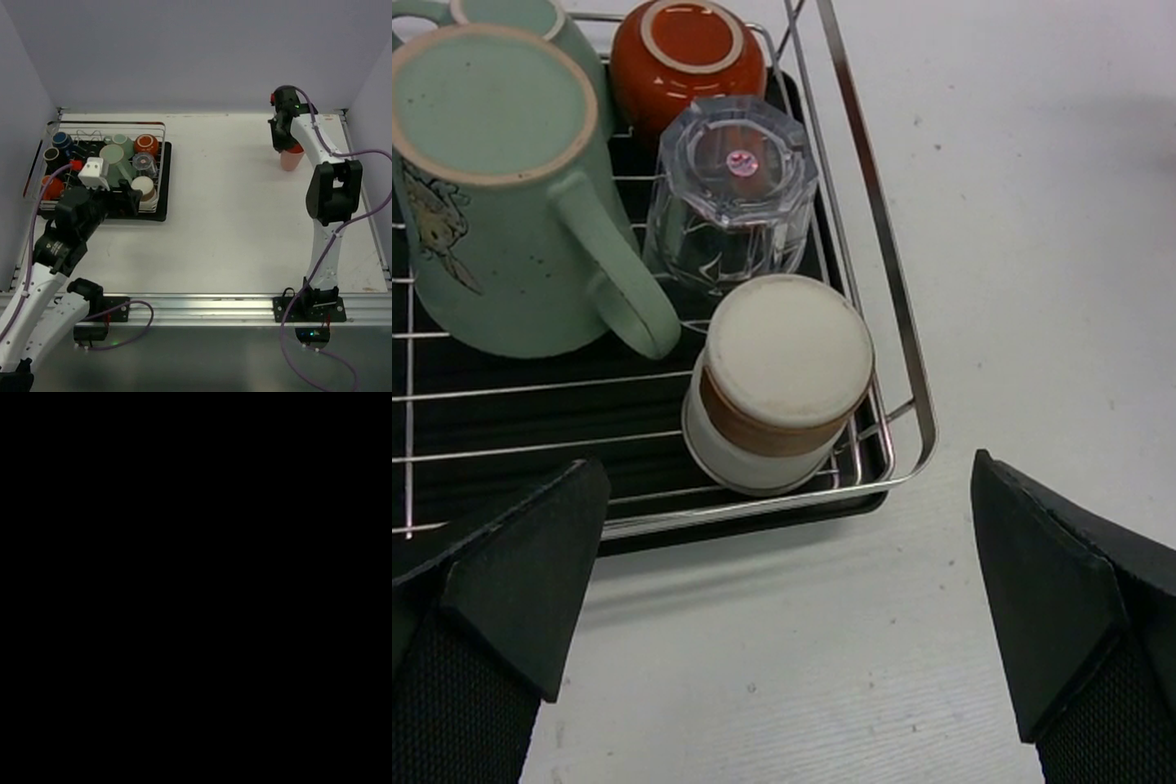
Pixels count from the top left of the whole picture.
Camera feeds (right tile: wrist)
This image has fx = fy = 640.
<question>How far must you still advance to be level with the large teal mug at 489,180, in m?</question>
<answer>Roughly 0.116 metres ahead of the tips.</answer>
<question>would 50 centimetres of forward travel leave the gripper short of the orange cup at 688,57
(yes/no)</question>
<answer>no</answer>
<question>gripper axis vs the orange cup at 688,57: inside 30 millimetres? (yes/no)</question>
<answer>no</answer>
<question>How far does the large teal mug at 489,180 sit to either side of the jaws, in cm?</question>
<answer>Approximately 10.2 centimetres to the left.</answer>
